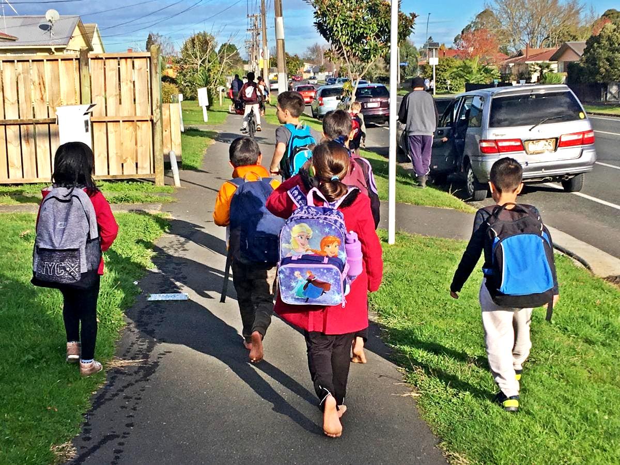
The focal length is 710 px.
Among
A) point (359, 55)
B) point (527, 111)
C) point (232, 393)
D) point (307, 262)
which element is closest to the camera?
point (307, 262)

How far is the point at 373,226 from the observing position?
155 inches

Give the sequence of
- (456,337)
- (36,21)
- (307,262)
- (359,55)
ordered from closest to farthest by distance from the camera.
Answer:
(307,262)
(456,337)
(359,55)
(36,21)

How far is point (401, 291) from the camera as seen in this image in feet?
21.6

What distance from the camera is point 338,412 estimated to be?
4070 mm

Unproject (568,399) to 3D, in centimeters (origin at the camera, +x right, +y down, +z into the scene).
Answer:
(156, 101, 427)

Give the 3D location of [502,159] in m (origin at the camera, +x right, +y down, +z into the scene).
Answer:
(1.17, -0.44, 4.30)

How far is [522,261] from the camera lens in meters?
3.88

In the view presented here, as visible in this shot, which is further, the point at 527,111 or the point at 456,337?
the point at 527,111

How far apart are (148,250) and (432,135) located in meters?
6.01

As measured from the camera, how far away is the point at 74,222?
4.45 meters

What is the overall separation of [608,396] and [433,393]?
1.05 m

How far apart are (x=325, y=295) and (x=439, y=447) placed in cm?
105

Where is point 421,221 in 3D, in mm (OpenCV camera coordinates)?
(1573, -149, 9953)

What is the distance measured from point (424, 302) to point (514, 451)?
8.74ft

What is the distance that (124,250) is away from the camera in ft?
26.2

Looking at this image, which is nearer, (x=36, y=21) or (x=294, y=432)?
(x=294, y=432)

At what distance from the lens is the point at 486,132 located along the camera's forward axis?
1133 cm

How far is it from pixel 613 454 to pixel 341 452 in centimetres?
139

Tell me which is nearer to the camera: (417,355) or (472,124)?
(417,355)

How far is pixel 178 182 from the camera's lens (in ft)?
41.0

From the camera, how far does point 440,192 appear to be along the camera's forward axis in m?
12.3

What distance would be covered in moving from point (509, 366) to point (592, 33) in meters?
82.8
